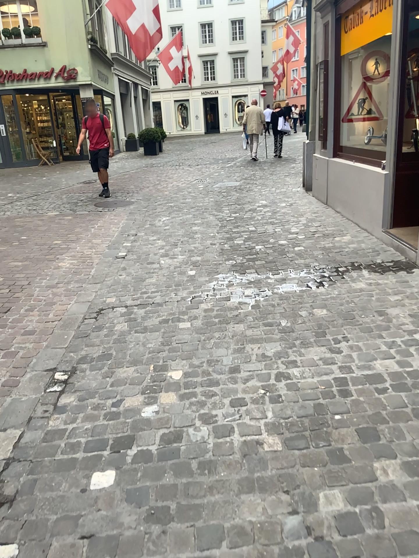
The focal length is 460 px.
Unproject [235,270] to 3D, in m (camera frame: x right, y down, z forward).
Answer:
(0.24, -0.02, 4.15)

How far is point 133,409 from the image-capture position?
7.55 ft

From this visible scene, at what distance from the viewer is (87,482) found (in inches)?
73.3

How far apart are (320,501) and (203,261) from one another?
3004 millimetres

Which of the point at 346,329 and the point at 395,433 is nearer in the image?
the point at 395,433

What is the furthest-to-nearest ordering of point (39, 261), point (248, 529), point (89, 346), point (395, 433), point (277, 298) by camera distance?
point (39, 261) → point (277, 298) → point (89, 346) → point (395, 433) → point (248, 529)

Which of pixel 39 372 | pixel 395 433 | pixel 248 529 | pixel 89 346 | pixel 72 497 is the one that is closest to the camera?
pixel 248 529

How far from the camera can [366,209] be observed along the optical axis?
191 inches

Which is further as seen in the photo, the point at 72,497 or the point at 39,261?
the point at 39,261

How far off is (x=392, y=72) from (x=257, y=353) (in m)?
3.00

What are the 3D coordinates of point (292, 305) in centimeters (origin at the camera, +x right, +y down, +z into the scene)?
(60, 23, 330)

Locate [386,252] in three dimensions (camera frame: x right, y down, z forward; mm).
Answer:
(1628, -184, 4246)

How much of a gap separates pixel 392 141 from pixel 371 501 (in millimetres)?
3443

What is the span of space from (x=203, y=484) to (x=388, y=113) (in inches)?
148

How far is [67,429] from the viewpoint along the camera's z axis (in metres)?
2.20

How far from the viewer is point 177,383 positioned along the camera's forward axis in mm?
2488

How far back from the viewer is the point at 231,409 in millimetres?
2221

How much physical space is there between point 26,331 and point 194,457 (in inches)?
72.5

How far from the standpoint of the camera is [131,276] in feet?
13.9

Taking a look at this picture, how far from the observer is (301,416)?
2123mm

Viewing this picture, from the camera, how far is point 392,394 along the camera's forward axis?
87.0 inches

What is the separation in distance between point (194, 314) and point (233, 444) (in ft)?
4.74

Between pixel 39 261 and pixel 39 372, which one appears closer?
pixel 39 372
